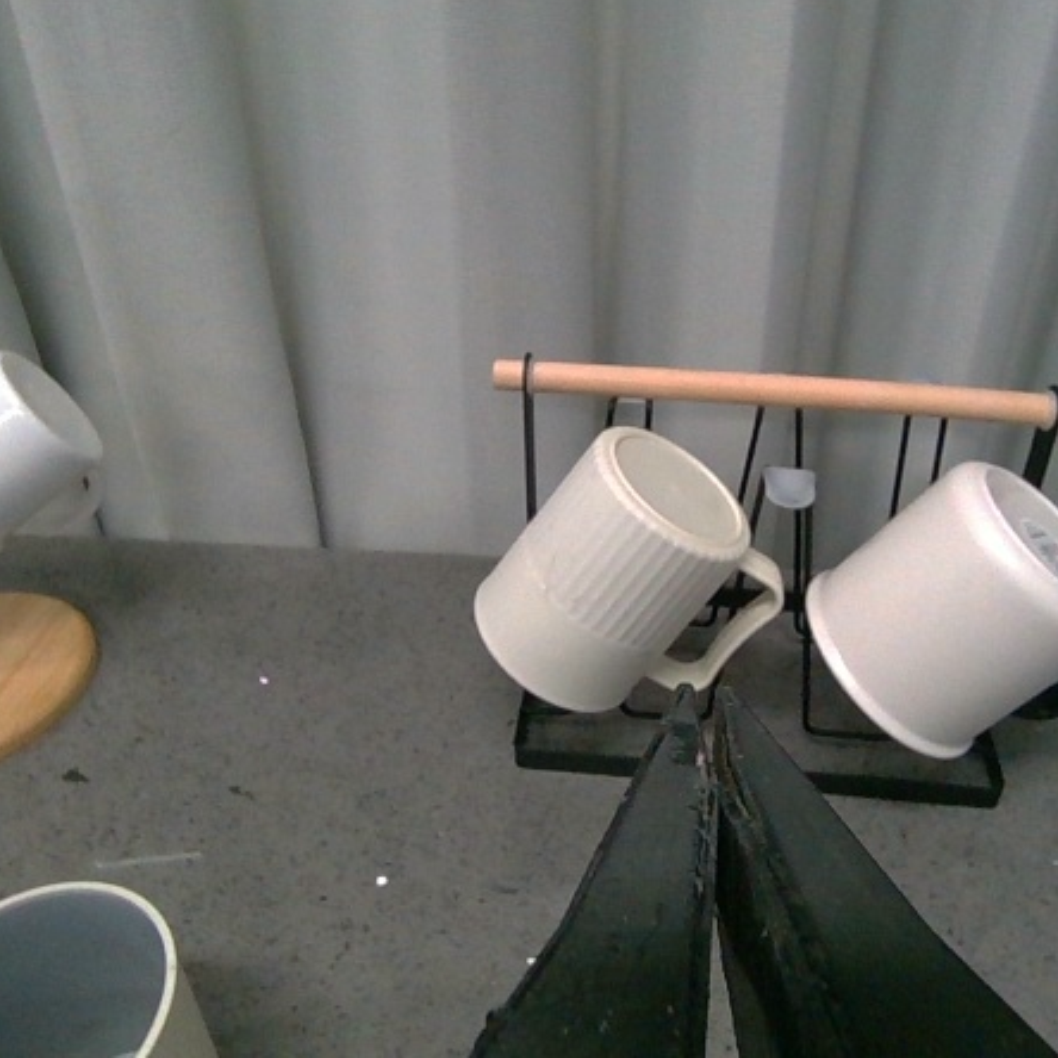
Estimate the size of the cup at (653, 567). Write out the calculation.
Real size ≈ 11.5 cm
Edges: (548, 701), (721, 482)
Apparent size = √((721 - 548)² + (701 - 482)²) = 279 px
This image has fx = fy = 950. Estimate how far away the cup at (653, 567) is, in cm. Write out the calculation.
Distance from the camera = focal length × real size / apparent size = 950 × 11.5 / 279 = 39.2 cm
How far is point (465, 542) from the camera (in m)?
0.58
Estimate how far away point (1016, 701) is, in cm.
36.5
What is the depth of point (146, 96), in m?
0.43
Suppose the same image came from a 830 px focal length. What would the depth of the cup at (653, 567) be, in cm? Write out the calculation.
Distance from the camera = focal length × real size / apparent size = 830 × 11.5 / 279 = 34.2 cm
